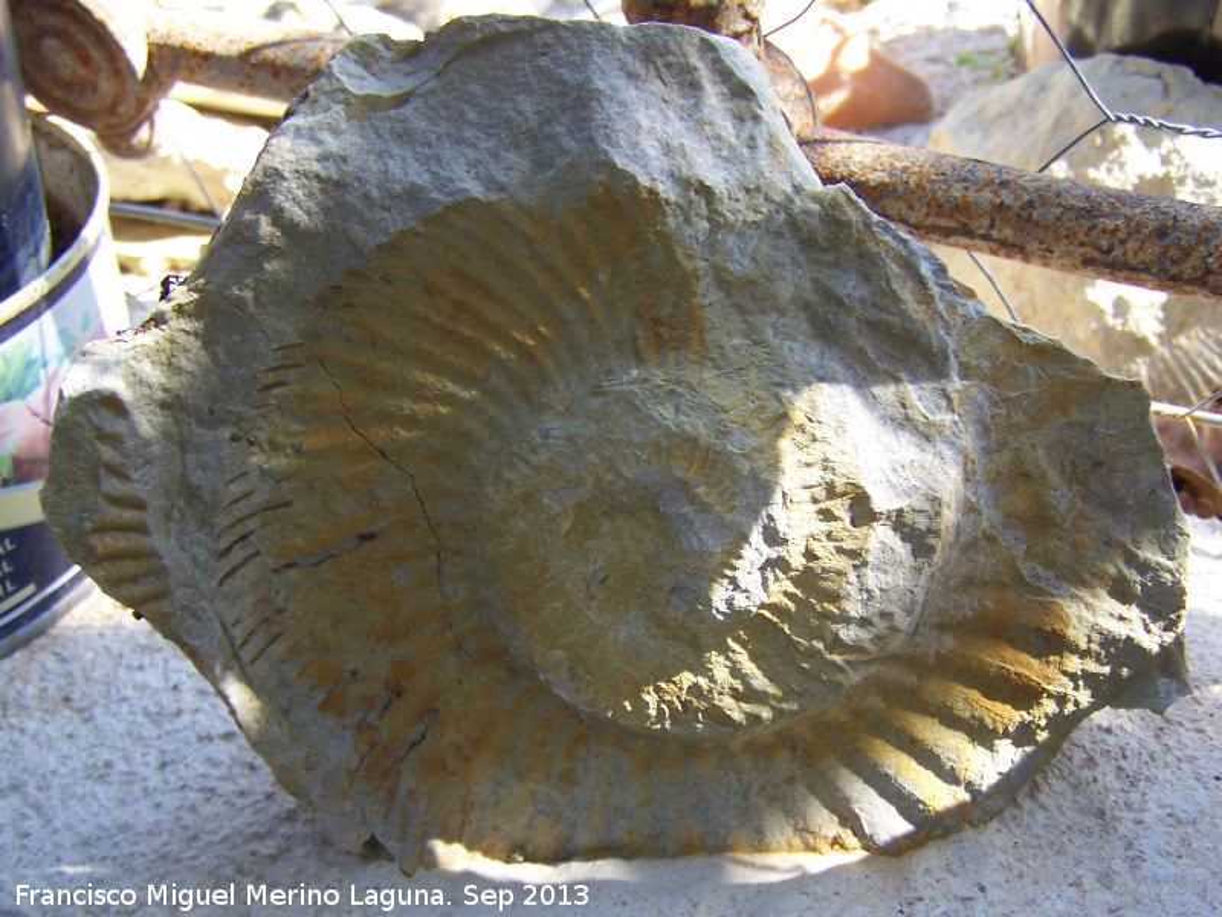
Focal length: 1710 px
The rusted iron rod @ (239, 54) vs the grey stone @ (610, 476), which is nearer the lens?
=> grey stone
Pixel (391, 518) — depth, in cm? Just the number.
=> 42.7
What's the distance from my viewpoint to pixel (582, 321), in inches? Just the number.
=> 16.2
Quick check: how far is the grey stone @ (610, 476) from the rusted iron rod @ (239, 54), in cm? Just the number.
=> 27.3
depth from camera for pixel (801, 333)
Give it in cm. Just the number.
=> 40.9
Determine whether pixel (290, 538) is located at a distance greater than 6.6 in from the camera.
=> Yes
